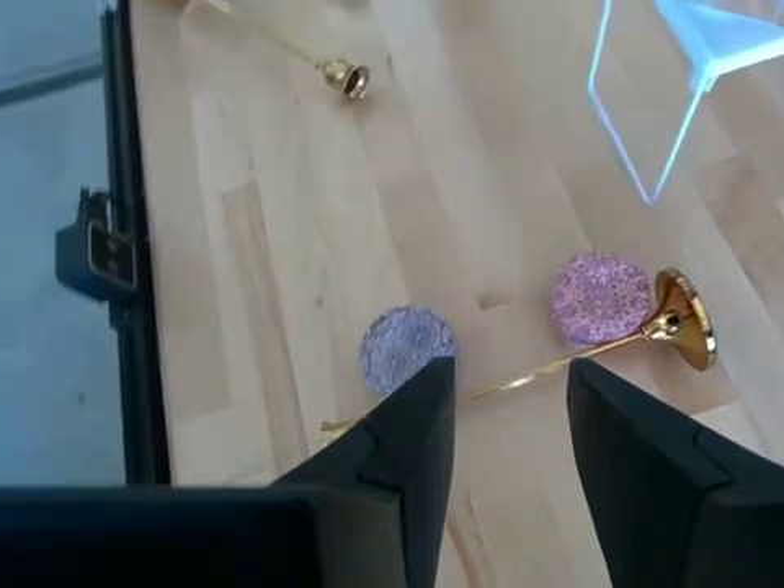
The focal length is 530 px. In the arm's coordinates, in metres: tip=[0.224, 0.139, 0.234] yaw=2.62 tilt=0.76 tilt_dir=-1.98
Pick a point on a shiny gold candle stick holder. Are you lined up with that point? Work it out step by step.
Shiny gold candle stick holder: at (678, 327)
Going straight down, the gripper lands at: (527, 469)
Offset right in the image ≈ 0.095 m
Offset up in the image ≈ 0.079 m
Image right, in the arm's axes = (cos(yaw), sin(yaw)) = (cos(2.62), sin(2.62)) = (-0.867, 0.498)
Image up, in the arm's axes = (-sin(yaw), cos(yaw)) = (-0.498, -0.867)
Move = offset right × image right + offset up × image up = 0.095 × (-0.867, 0.498) + 0.079 × (-0.498, -0.867) = (-0.122, -0.021) m
Goal = tip + move = (0.224, 0.139) + (-0.122, -0.021) = (0.102, 0.118) m
Length of the move = √((-0.122)² + (-0.021)²) = 0.124 m
Lined up (within 0.02 m)? 0.124 ≥ 0.02, so no
